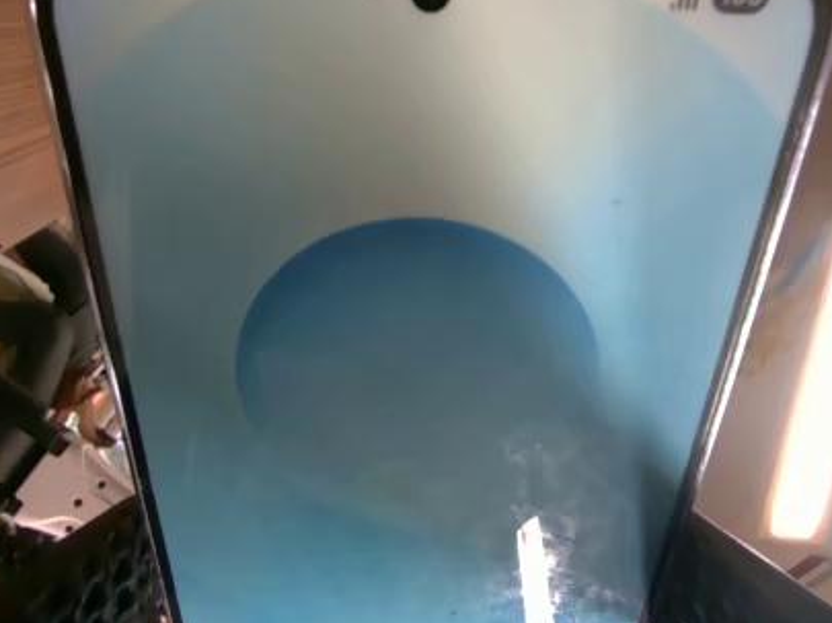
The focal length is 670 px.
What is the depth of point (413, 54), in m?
0.06
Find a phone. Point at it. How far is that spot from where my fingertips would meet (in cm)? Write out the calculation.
Where the fingertips would meet: at (405, 532), depth: about 9.5 cm
Phone: at (432, 136), depth: about 6.7 cm
Forward = object depth - fingertip depth = 6.7 - 9.5 = -2.8 cm
Right of the fingertips: about 0.3 cm
Down from the fingertips: about -5.0 cm
Total distance = sqrt(forward^2 + right^2 + down^2) = sqrt((-2.8)^2 + 0.3^2 + (-5.0)^2) = 5.7 cm
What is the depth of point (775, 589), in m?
0.07
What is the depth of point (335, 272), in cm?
7.3
